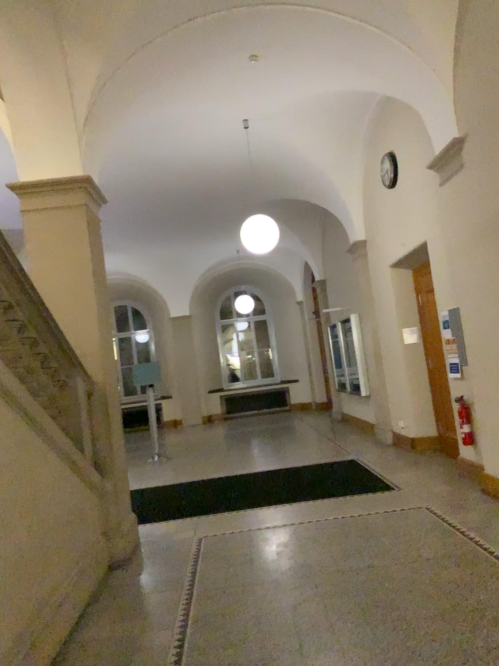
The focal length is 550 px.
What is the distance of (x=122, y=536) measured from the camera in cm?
486

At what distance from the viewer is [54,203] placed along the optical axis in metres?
4.80

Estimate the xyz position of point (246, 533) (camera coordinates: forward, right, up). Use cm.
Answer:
(480, -1, -180)

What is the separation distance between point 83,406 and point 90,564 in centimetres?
119

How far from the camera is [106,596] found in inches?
151

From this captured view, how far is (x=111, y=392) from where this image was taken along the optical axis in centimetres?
488

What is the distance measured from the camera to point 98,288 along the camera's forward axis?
4.87 m

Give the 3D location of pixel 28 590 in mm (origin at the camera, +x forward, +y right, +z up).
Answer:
(2916, -1156, -1392)

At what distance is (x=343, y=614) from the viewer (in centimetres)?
316

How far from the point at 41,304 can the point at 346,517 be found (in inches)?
122

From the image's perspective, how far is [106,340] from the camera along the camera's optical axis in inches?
193

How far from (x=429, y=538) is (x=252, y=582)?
139 cm

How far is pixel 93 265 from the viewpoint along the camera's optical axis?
491 centimetres

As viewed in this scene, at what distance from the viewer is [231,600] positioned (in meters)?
3.51

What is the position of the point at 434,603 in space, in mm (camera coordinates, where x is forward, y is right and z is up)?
(3158, 1059, -1582)
